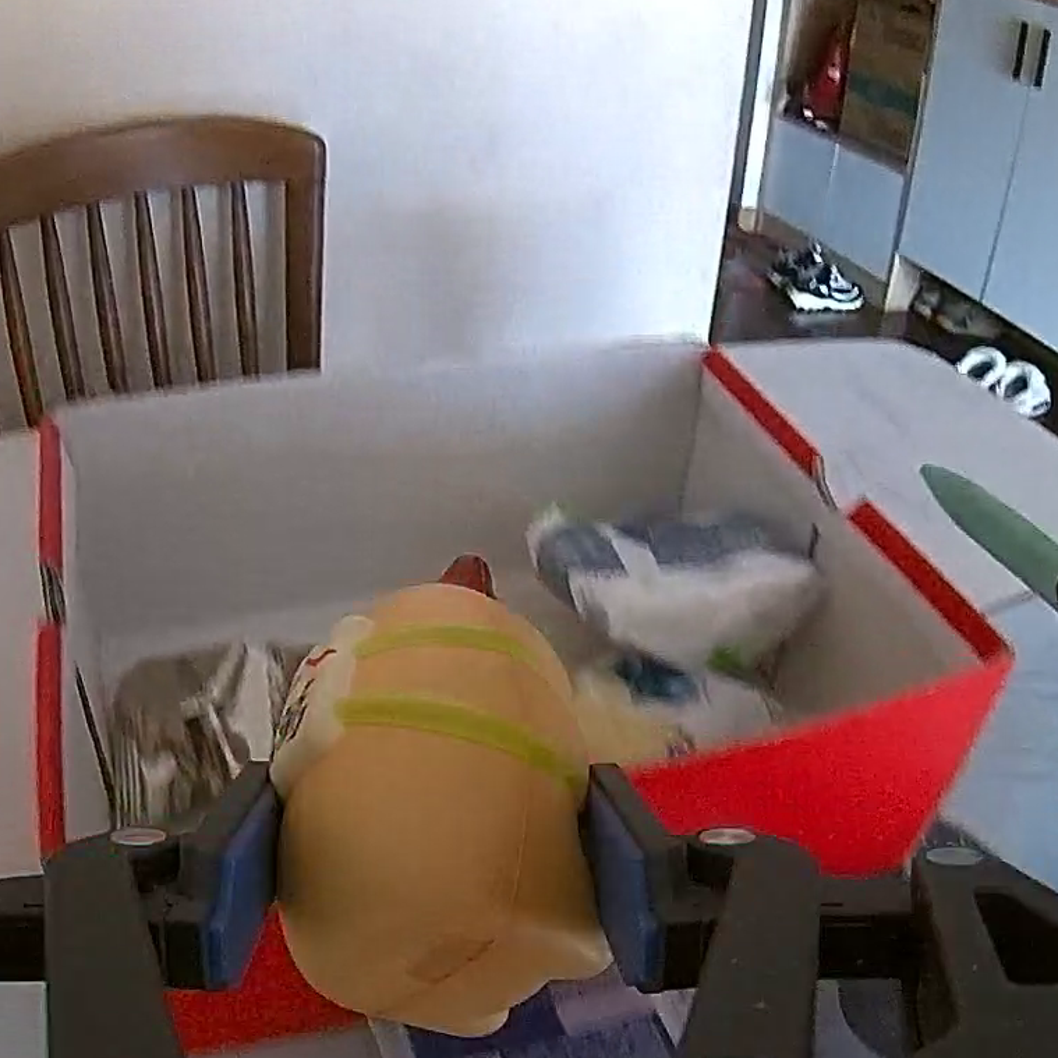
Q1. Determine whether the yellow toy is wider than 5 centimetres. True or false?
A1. False

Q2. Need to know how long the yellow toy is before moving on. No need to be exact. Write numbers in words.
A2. Seven centimetres

